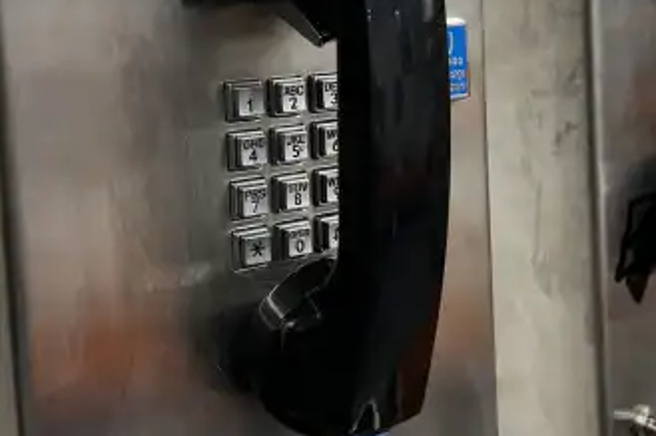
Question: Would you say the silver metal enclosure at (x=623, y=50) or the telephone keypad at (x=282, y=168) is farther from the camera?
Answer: The silver metal enclosure.

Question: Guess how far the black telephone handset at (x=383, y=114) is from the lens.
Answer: Approx. 594mm.

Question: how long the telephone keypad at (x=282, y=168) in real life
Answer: Approx. 70mm.

